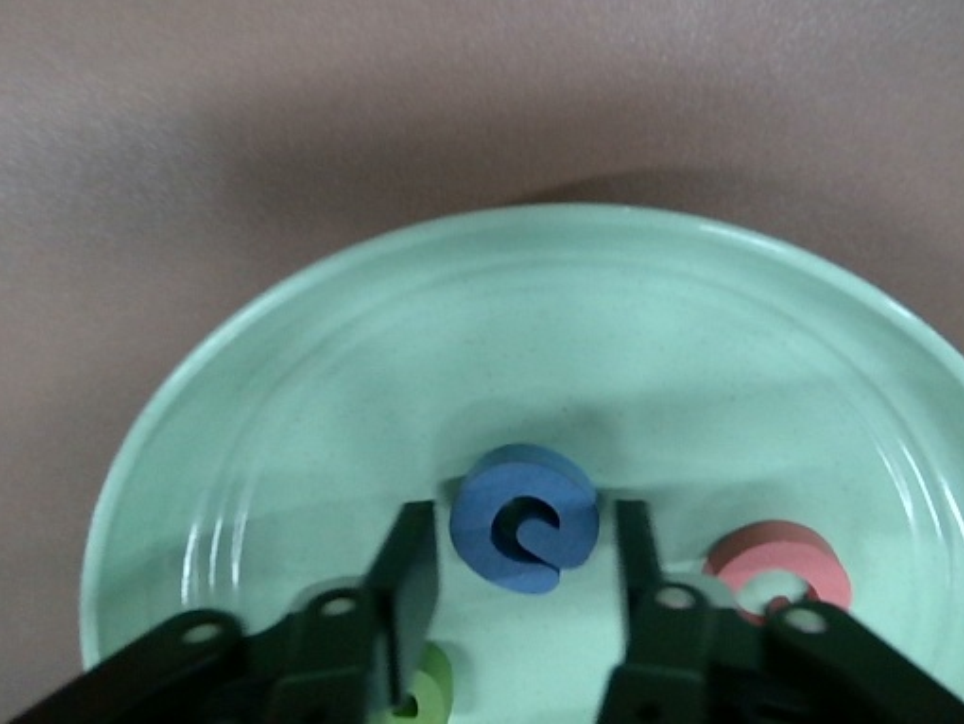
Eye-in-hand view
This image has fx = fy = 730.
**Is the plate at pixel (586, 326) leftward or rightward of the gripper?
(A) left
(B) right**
B

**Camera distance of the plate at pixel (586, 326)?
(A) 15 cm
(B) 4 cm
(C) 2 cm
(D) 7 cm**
A

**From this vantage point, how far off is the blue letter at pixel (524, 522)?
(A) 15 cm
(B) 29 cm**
A

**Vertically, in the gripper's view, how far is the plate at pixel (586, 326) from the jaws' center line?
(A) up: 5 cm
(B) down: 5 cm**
A

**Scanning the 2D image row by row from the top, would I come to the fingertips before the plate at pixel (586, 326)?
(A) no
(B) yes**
A

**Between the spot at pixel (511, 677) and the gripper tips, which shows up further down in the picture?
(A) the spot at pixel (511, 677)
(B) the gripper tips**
A

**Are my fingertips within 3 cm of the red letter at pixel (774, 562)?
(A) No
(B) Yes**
A

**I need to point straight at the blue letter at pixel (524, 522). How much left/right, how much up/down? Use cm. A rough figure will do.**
right: 0 cm / up: 1 cm

